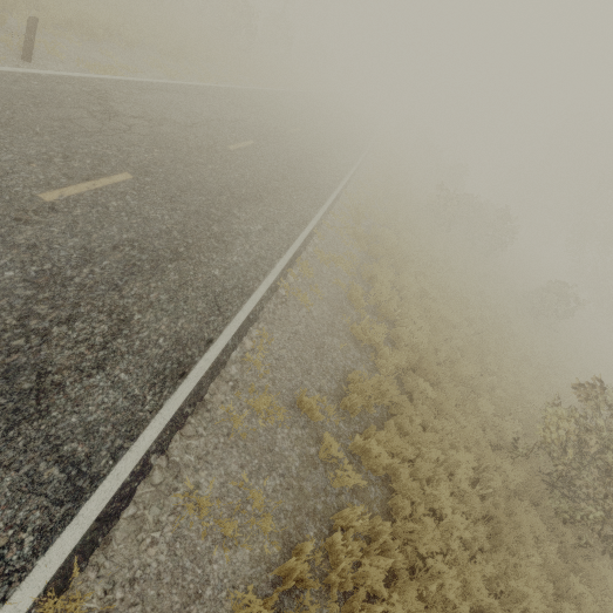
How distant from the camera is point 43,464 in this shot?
378cm

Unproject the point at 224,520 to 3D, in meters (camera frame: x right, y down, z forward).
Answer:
(-0.98, 2.58, 4.51)

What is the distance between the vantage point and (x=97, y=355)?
16.0 feet

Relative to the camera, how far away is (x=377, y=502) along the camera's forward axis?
6.16 meters

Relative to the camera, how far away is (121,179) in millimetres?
7747

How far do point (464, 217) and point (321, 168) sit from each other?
14355 mm

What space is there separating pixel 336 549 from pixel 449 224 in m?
23.0

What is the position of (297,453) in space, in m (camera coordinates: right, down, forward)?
(-0.13, 2.30, 5.85)

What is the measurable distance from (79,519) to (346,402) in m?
4.50

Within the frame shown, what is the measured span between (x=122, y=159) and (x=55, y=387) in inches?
229

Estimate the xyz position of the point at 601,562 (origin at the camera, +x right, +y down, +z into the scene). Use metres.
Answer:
(6.30, 5.44, 7.72)

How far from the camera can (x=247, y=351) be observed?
677 cm

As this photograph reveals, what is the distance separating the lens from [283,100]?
77.9 feet

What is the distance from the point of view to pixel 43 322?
4.75 meters

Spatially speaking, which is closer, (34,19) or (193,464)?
(193,464)

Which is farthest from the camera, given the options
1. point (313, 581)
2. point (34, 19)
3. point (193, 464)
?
point (34, 19)

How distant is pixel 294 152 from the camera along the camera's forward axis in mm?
16667

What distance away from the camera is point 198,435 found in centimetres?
511

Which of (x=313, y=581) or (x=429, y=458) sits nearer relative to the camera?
(x=313, y=581)

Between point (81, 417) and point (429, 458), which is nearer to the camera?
point (81, 417)

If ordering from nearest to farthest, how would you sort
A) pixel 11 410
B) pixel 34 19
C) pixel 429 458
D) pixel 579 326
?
1. pixel 11 410
2. pixel 429 458
3. pixel 34 19
4. pixel 579 326

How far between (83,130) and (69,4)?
31.4ft
